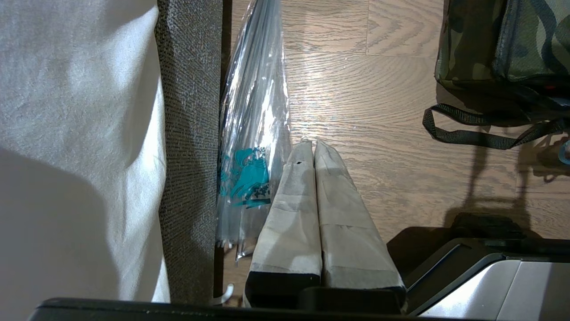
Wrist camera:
Depth-wise, which is further back, point x=535, y=66 or point x=21, y=170? Answer: Point x=535, y=66 sits farther back.
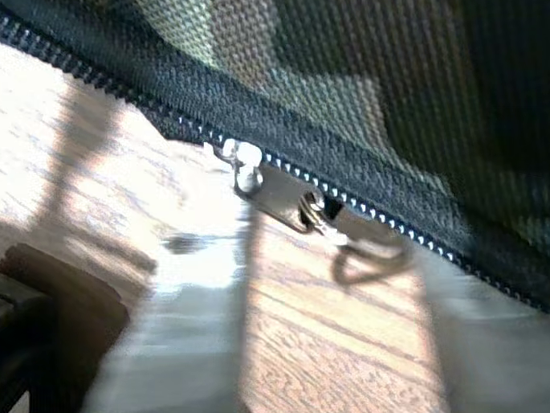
Depth-wise, which is further back, point x=80, y=347 or point x=116, y=222? Answer: Point x=80, y=347 sits farther back.
